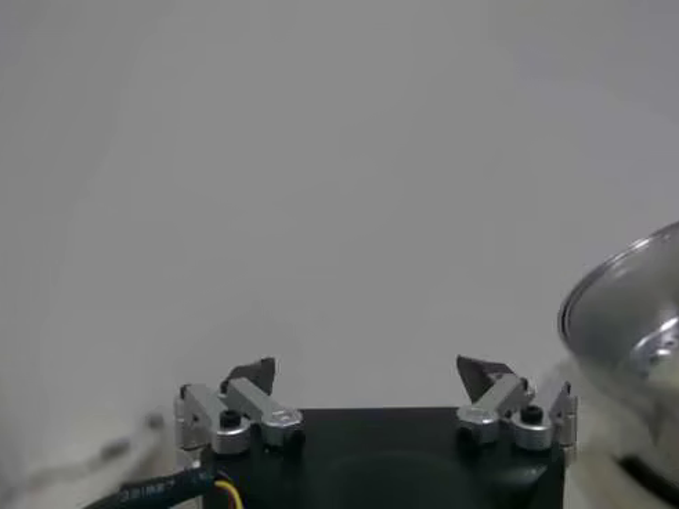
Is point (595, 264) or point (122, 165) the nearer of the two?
point (595, 264)

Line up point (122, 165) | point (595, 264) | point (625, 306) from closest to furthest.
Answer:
1. point (625, 306)
2. point (595, 264)
3. point (122, 165)

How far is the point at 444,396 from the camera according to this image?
0.602 metres

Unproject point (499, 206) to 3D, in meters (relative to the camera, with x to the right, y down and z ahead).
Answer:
(0.202, -0.060, 0.570)

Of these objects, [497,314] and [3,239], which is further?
[3,239]

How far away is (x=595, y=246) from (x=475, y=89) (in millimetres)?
246

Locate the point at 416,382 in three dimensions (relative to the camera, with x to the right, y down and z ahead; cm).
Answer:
(10.3, 17.0, 60.4)

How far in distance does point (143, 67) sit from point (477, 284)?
0.514 metres

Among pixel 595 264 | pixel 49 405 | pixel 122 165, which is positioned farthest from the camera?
pixel 49 405

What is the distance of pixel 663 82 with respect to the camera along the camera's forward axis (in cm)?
53.4

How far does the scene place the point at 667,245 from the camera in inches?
14.24

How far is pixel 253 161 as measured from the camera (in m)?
0.591

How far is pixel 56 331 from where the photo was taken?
0.643 meters

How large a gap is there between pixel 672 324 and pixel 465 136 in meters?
0.314

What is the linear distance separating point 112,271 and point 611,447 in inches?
23.89

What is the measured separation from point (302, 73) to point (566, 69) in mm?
322

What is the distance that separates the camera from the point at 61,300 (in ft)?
2.091

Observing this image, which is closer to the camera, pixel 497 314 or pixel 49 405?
pixel 497 314

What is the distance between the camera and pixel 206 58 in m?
0.579

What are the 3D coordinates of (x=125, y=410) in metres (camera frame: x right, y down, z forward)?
(-0.305, 0.221, 0.644)

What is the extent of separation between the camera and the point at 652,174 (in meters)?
0.547

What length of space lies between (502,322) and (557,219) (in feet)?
0.485

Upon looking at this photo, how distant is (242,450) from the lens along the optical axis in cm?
15.1
